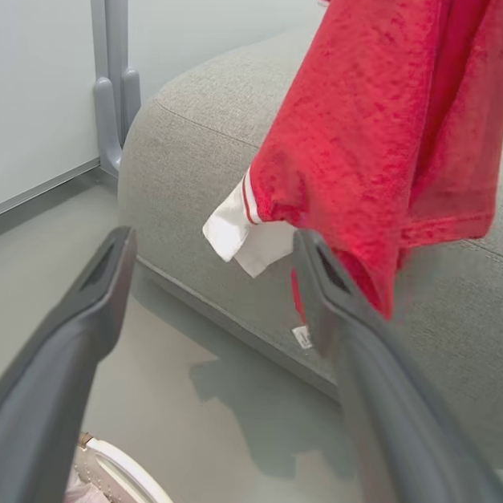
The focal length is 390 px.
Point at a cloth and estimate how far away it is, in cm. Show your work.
Pixel: (372, 170)
Endpoints: (299, 70), (499, 154)
Size in pixels = sqrt((499 - 299)^2 + (154 - 70)^2) = 217 px
Real size: about 12.7 cm
Distance = focal length * real size / size in pixels = 390 * 12.7 / 217 = 22.8 cm
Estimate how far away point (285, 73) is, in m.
0.48
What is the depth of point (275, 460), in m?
0.48
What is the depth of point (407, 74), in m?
0.20
